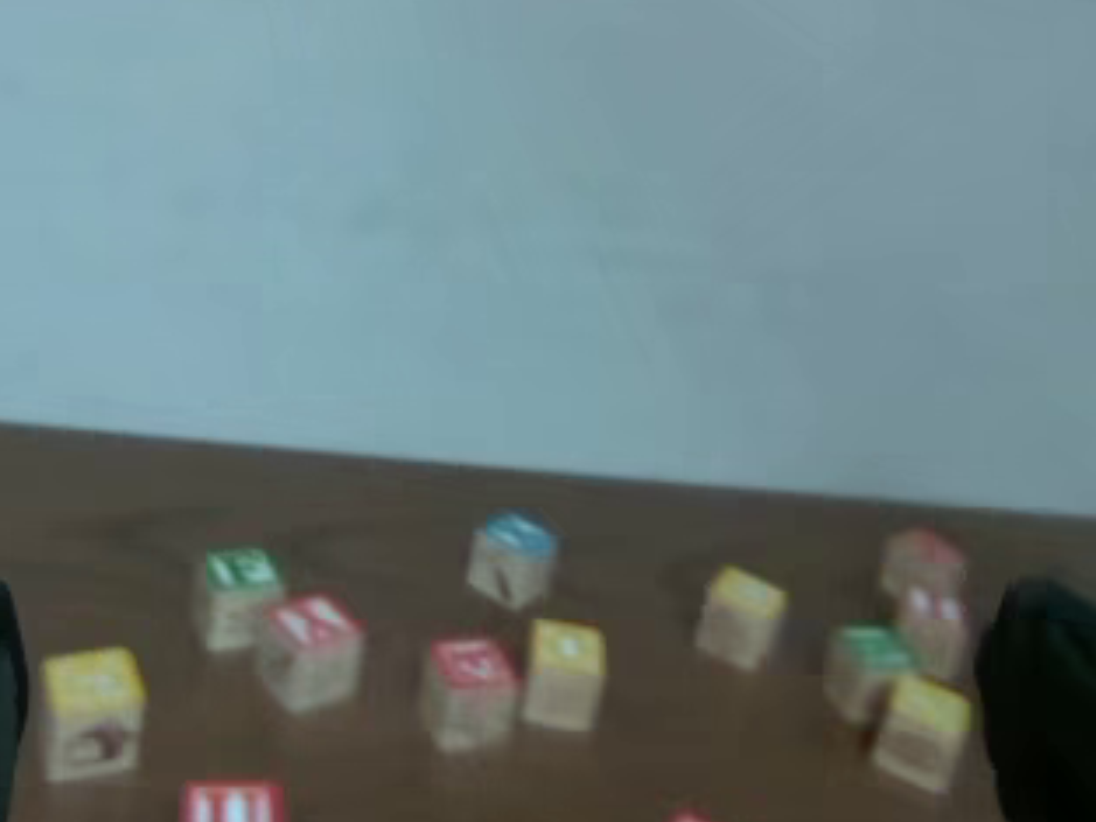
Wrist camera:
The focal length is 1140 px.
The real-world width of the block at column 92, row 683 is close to 3.2cm.
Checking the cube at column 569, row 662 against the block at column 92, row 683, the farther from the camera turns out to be the cube.
